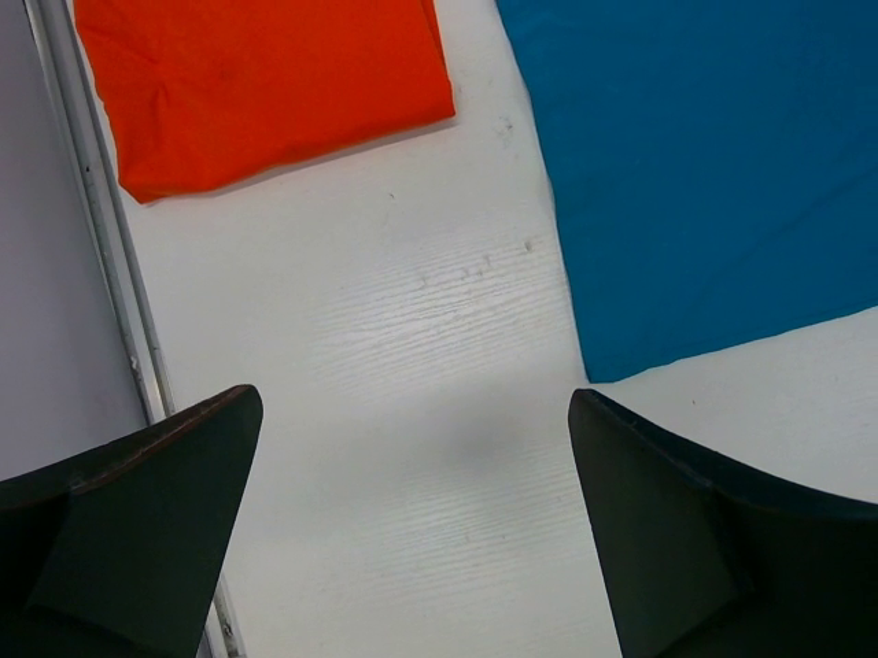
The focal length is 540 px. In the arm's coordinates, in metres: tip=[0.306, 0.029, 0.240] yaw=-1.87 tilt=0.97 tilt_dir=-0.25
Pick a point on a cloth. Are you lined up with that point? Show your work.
Cloth: pixel (221, 89)
Where the gripper would land if it went straight down: (450, 389)
Error right in the picture ≈ -0.158 m
Error up in the picture ≈ 0.206 m
Picture right, in the arm's axes = (cos(yaw), sin(yaw)) = (cos(-1.87), sin(-1.87)) = (-0.295, -0.956)
Picture up, in the arm's axes = (-sin(yaw), cos(yaw)) = (0.956, -0.295)
Move = error right · picture right + error up · picture up = -0.158 · (-0.295, -0.956) + 0.206 · (0.956, -0.295) = (0.244, 0.090) m
New position = tip + move = (0.306, 0.029) + (0.244, 0.090) = (0.550, 0.119) m
Length of the move = √(0.244² + 0.090²) = 0.260 m
Lined up (within 0.02 m)? 0.260 ≥ 0.02, so no
